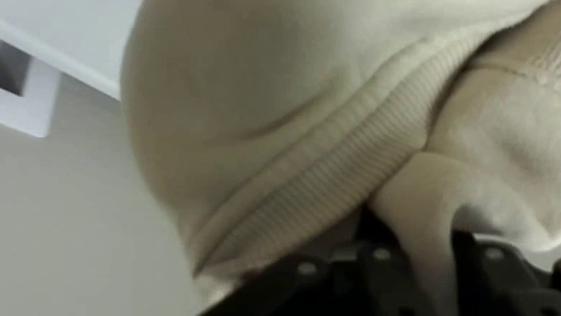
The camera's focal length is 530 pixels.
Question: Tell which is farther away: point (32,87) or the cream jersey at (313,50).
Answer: point (32,87)

